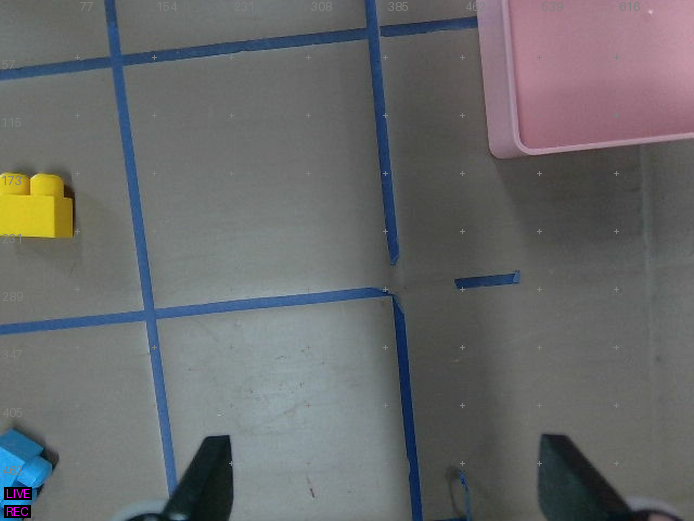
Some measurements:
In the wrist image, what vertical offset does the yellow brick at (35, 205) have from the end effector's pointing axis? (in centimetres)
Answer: 7.5 centimeters up
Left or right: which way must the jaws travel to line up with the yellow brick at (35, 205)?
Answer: left
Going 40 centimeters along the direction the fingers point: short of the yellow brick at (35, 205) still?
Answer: no
